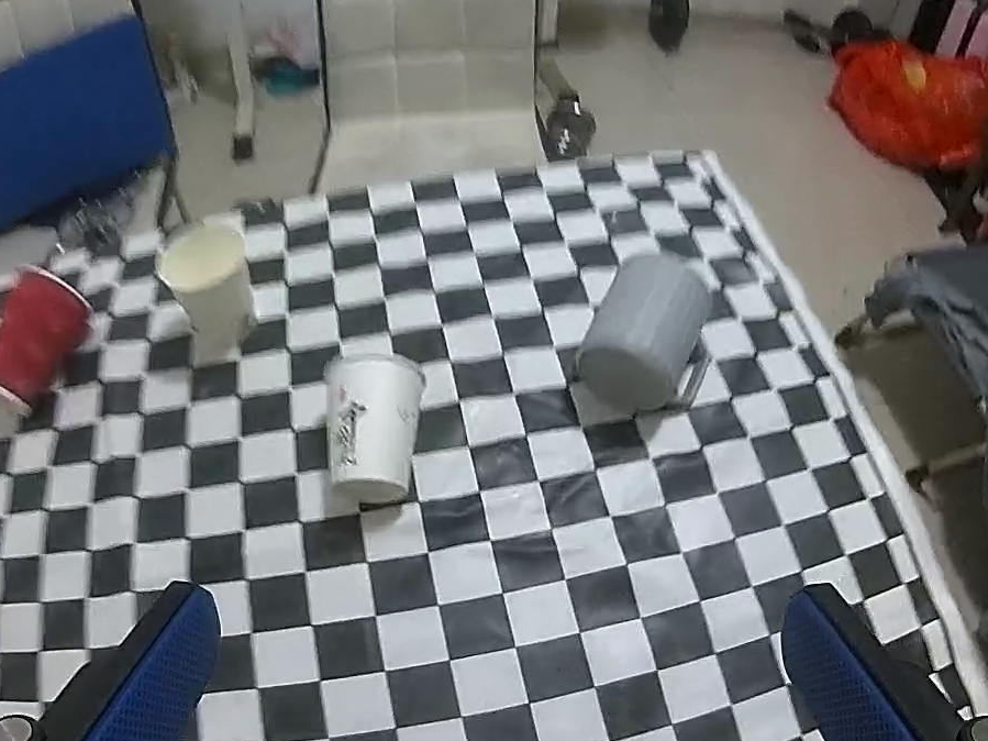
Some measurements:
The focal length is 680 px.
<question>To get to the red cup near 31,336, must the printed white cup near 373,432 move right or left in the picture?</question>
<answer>Left.</answer>
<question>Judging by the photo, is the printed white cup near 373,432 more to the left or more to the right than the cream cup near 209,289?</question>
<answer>Right.</answer>
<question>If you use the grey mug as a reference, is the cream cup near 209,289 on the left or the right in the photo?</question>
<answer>Left.</answer>
